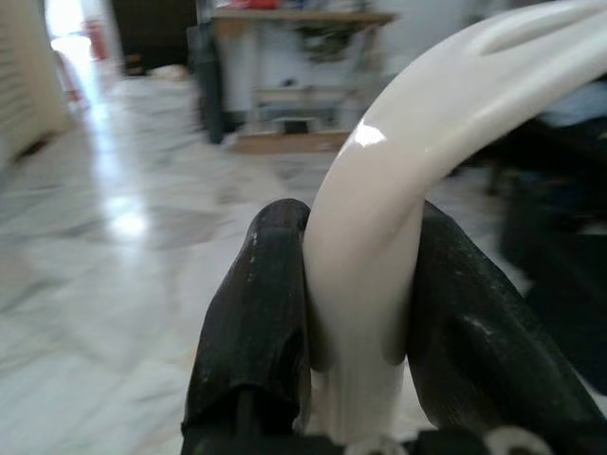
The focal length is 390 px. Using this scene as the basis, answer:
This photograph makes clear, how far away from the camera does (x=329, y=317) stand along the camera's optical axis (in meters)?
0.067

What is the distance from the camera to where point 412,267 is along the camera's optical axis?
0.066 metres

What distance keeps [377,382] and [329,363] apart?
0.044 feet

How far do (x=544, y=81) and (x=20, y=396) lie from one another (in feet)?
3.686

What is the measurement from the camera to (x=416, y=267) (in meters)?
0.067

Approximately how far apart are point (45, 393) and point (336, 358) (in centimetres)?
105.8

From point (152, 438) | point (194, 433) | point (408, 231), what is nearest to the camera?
point (408, 231)

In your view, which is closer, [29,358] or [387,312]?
[387,312]

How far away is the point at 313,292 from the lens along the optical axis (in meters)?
0.067

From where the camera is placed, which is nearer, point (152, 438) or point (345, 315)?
point (345, 315)

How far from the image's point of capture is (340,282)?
0.208 ft

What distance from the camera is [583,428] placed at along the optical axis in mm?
72

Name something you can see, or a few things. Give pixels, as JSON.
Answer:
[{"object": "curved white dustpan handle", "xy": [427, 123]}]

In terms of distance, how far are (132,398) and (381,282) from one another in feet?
3.206

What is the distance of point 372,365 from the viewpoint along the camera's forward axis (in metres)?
0.074

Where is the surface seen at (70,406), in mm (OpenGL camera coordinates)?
(-516, -408, -852)

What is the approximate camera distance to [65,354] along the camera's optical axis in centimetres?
94.4

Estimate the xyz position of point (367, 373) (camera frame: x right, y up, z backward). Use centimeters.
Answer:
(1.3, -2.9, -7.5)
